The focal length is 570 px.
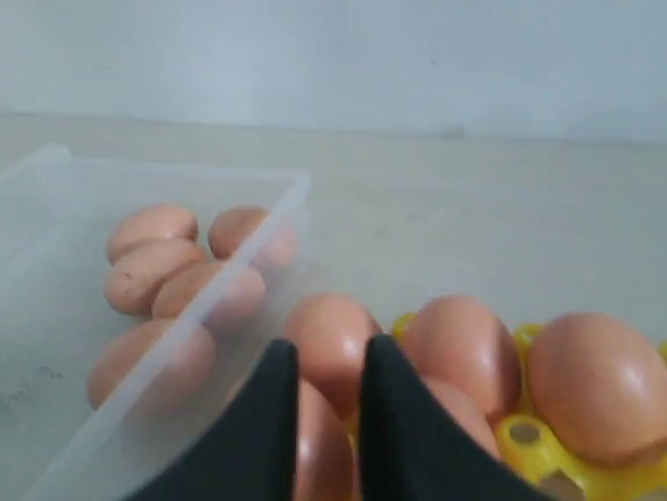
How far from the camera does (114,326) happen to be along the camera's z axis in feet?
1.147

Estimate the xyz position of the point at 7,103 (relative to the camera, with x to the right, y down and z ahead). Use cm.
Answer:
(-45.0, -20.4, 79.2)

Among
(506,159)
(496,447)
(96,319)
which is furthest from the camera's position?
(506,159)

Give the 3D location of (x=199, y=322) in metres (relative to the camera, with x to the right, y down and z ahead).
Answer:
(-0.059, 0.031, 0.255)

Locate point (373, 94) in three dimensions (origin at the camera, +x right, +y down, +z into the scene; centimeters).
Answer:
(3.4, -13.5, 49.2)

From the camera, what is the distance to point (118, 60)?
24.55 inches

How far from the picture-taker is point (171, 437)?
0.259m

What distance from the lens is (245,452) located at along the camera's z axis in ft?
0.251

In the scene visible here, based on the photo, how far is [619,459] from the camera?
0.176 metres

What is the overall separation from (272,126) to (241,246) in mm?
306

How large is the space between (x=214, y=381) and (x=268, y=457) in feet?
0.723

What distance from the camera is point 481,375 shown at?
194 mm

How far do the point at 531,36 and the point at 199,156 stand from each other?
1.035ft

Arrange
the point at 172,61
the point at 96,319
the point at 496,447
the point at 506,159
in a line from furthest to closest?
the point at 172,61 > the point at 506,159 > the point at 96,319 > the point at 496,447

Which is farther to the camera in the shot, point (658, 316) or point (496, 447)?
point (658, 316)

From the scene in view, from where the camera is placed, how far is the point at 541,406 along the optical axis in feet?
0.629

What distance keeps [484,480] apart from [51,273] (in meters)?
0.410

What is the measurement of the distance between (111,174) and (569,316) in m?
0.335

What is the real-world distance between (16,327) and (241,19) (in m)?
0.316

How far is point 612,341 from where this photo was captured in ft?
0.621

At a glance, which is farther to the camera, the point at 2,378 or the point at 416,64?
the point at 416,64

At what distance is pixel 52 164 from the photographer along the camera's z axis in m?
0.432
